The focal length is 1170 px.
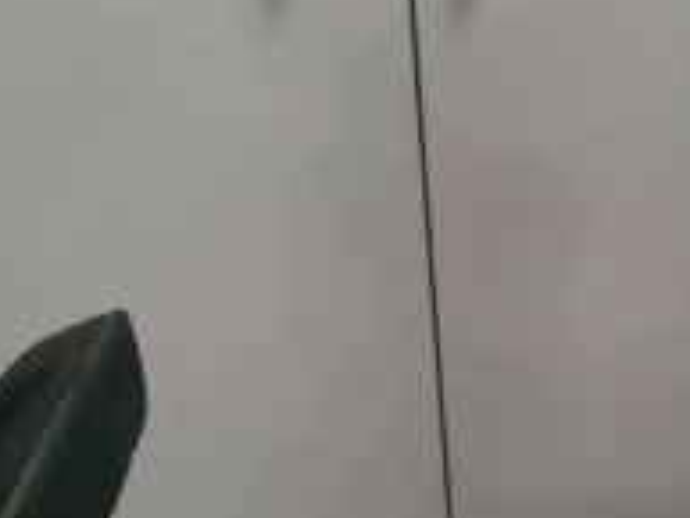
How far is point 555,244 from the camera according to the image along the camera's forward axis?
0.60 m

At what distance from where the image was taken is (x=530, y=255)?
61.1 cm

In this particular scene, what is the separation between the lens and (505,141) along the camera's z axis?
570 millimetres

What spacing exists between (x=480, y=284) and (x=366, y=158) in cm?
9.6

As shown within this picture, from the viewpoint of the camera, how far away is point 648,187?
1.897ft

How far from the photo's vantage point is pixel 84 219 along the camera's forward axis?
619mm

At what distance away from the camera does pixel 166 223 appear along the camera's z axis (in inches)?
24.26

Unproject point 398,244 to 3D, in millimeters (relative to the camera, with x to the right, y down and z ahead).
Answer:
(29, -7, 613)

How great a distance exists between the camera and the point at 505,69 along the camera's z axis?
0.55 meters

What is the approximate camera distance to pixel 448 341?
650mm

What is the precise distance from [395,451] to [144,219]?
0.21 meters

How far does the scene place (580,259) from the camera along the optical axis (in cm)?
60.8

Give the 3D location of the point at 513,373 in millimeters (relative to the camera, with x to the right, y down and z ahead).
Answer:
(97, 66, 662)

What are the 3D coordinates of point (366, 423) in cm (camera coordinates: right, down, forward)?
(1.4, 9.9, 69.5)
